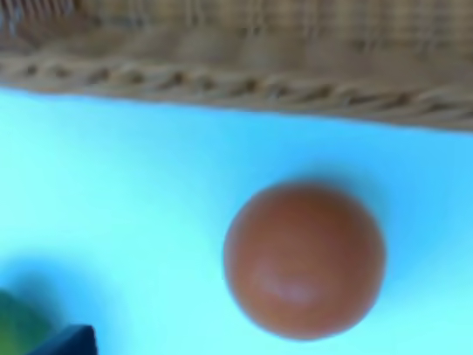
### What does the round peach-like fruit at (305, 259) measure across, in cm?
Probably around 6.4 centimetres.

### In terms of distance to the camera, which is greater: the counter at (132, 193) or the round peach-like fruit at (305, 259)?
The counter, it's more distant.

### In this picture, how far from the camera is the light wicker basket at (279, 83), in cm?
The depth is 17.0 centimetres.

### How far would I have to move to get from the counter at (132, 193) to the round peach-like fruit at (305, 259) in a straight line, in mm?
97 millimetres

